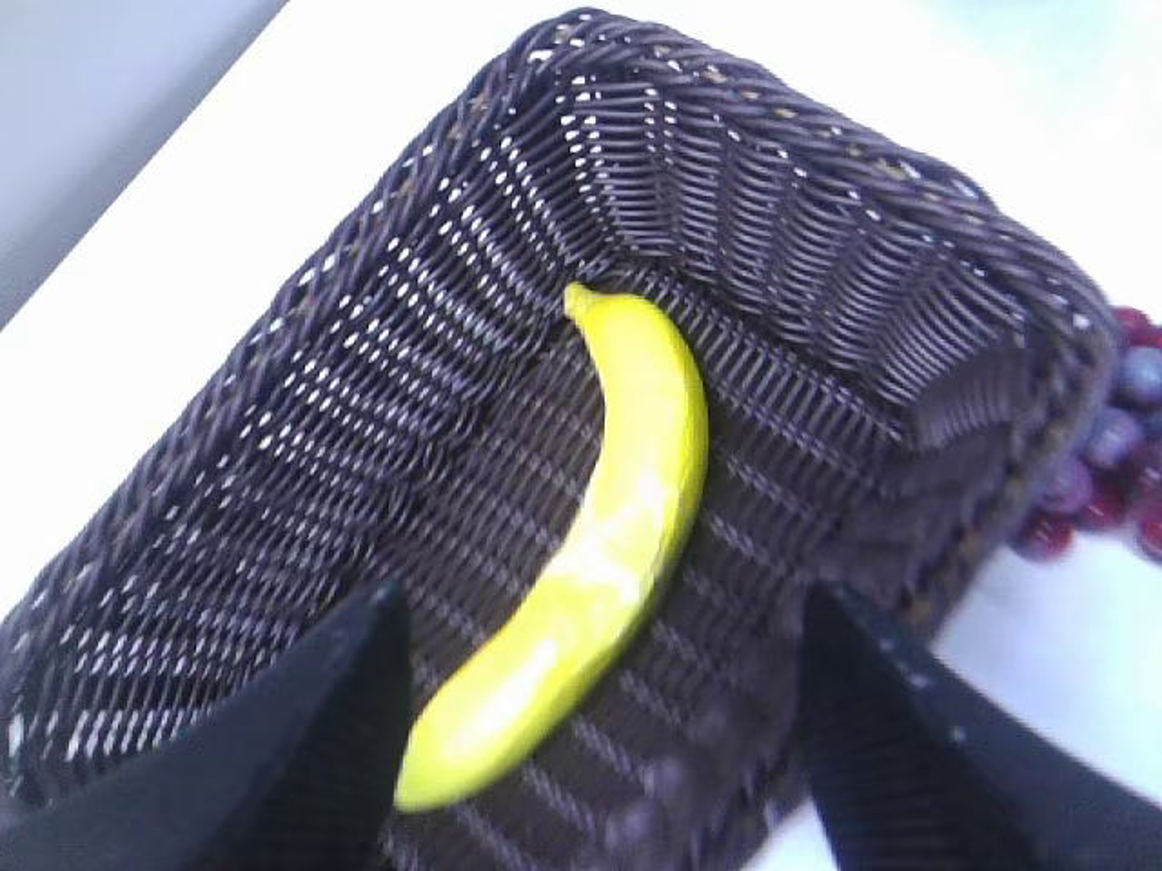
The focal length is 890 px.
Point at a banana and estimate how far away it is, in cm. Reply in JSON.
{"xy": [609, 527], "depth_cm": 29.2}
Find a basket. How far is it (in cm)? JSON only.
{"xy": [854, 309], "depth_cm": 27.7}
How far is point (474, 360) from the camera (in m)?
0.321
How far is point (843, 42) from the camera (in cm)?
36.3
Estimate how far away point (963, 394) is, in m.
0.257
